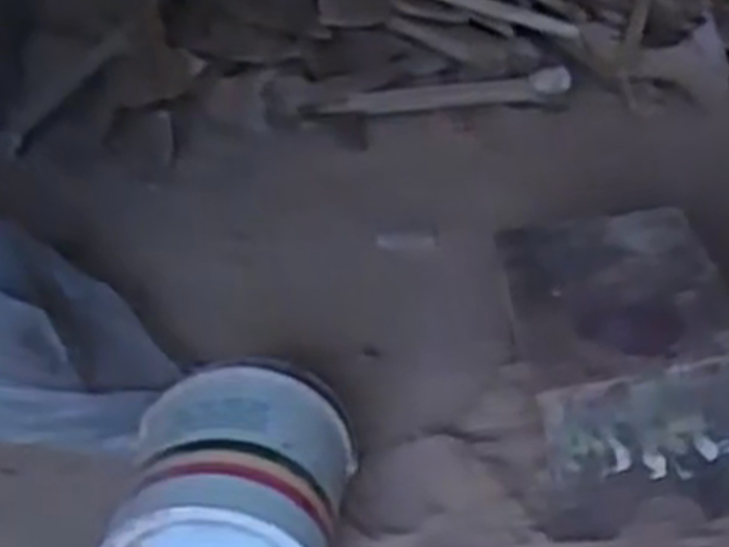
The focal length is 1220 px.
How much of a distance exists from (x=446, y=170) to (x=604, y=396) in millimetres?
756

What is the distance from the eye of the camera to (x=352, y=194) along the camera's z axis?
169.4cm

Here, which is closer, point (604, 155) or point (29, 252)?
point (29, 252)

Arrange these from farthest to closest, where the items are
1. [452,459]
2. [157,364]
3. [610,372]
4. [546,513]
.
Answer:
1. [157,364]
2. [452,459]
3. [546,513]
4. [610,372]

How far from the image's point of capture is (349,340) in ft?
4.455

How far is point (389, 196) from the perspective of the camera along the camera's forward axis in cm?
166.9

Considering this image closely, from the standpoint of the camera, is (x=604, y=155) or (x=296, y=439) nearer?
(x=296, y=439)

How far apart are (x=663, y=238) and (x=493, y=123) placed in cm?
61.2

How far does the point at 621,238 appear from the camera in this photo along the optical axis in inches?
46.61

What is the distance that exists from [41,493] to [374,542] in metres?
0.364

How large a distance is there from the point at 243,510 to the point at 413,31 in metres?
1.002

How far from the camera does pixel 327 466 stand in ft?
3.395

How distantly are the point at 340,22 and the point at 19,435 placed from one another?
0.800m

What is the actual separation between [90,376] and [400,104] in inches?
26.74

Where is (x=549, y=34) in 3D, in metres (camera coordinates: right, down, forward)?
(0.279, -0.359, 1.813)

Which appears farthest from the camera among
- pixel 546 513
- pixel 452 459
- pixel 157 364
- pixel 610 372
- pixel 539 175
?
pixel 539 175

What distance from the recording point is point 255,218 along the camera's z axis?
1.668 m

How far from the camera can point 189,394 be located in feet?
3.378

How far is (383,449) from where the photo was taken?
122.6cm

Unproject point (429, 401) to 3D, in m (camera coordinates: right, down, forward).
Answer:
(0.068, 0.134, 1.273)

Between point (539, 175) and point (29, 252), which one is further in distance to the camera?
point (539, 175)

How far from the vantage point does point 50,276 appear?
135.8cm

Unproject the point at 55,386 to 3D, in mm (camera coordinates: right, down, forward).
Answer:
(-293, 108, 1210)
